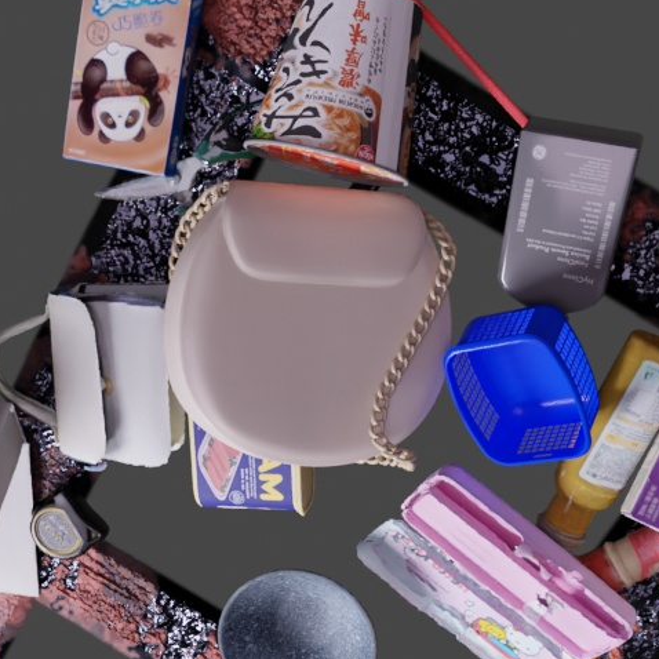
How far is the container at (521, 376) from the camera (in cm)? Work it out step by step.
Edges: (521, 308), (521, 466)
Actual span ≈ 11.9 cm
Span in the image = 466 - 308 = 158 px
Focal length ≈ 1270 px
Depth = focal length × actual span / span in the image = 1270 × 11.9 / 158 = 95.7 cm
